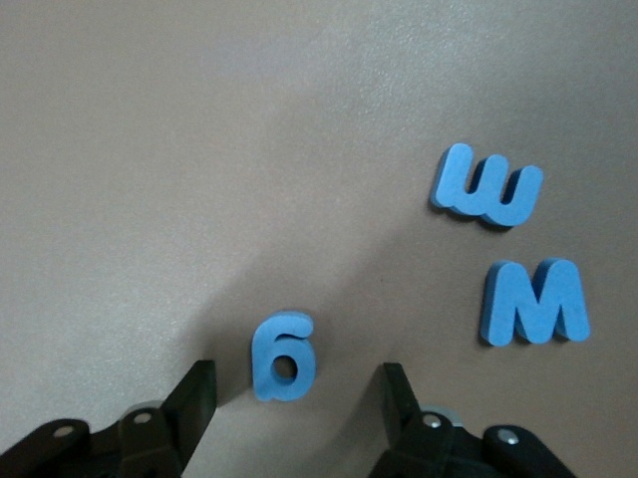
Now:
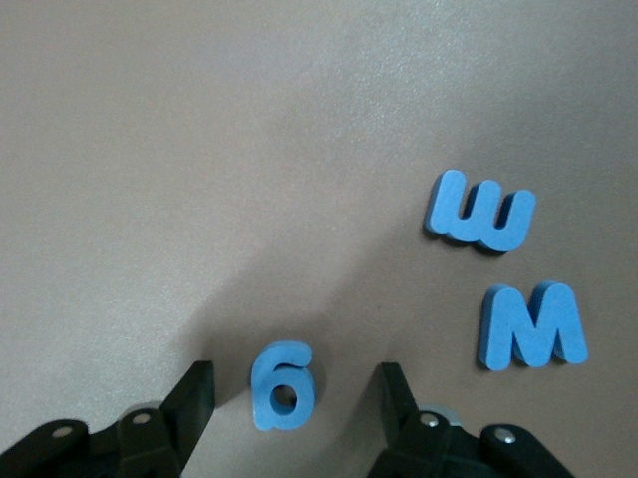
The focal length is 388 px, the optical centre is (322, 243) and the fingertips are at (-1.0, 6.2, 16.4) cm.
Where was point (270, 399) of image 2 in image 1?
[271, 369]
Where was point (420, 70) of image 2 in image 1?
[430, 41]
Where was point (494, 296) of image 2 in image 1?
[498, 272]
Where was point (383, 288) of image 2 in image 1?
[386, 261]
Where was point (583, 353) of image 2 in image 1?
[585, 330]
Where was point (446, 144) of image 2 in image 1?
[454, 118]
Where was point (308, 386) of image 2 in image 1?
[309, 358]
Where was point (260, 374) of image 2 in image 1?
[261, 346]
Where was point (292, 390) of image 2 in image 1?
[293, 361]
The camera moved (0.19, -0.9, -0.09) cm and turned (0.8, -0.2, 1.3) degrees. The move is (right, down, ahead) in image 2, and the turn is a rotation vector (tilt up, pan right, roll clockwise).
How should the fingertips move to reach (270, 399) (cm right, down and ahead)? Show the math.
In image 1: (271, 369)
Lens distortion: small
With the camera's turn undone = (271, 369) rotated by (-0.8, 0.2, -1.3) degrees = (275, 376)
Disparity in y = 376 - 399 = -23 px
Pixels from centre = 376 - 243 = 133 px
Depth = (focal length × move down - pixels from centre × move ahead) / disparity = (388 × (-0.9) - 133 × (-0.09)) / (-23) = (-349.2 - (-11.97)) / (-23) = -337.23 / (-23) = 14.7 cm
Right of the camera = (x - centre x) × depth / focal length = (270 - 322) × 14.7 / 388 = -2.0 cm
Down from the camera = (y - centre y) × depth / focal length = (399 - 243) × 14.7 / 388 = 5.9 cm
Offset = (right, down, depth) - fingertips = (-2.0, 5.9, 14.7) - (-1.0, 6.2, 16.4) = (-1.0, -0.3, -1.7) cm
Would the fingertips close on that exact spot? yes
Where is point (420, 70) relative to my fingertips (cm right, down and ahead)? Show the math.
In image 1: (430, 41)
Lens distortion: small
With the camera's turn undone = (430, 41) rotated by (-0.8, 0.2, -1.3) degrees = (426, 45)
Disparity in y = 45 - 70 = -25 px
Pixels from centre = 45 - 243 = -198 px
Depth = (focal length × move down - pixels from centre × move ahead) / disparity = (388 × (-0.9) - (-198) × (-0.09)) / (-25) = (-349.2 - 17.82) / (-25) = -367.02 / (-25) = 14.7 cm
Right of the camera = (x - centre x) × depth / focal length = (420 - 322) × 14.7 / 388 = 3.7 cm
Down from the camera = (y - centre y) × depth / focal length = (70 - 243) × 14.7 / 388 = -6.6 cm
Offset = (right, down, depth) - fingertips = (3.7, -6.6, 14.7) - (-1.0, 6.2, 16.4) = (4.7, -12.8, -1.7) cm
Would the fingertips close on that exact spot? no
